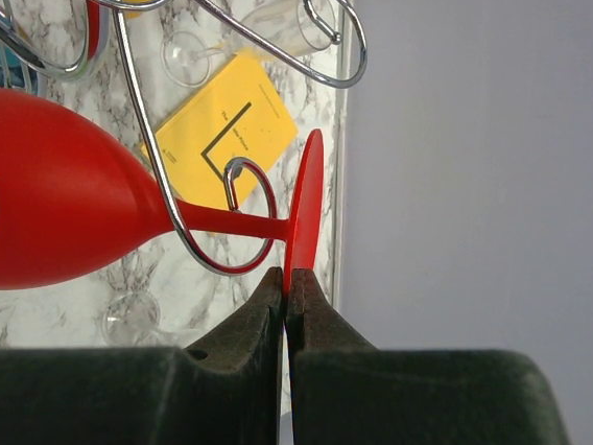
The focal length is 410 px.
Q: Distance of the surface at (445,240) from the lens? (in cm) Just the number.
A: 64.9
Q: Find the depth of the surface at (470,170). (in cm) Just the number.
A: 61.6
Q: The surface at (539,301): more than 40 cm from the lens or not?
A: yep
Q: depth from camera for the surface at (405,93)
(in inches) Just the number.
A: 26.8
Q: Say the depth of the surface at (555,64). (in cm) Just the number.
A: 53.1
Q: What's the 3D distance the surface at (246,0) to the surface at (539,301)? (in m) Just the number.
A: 0.582
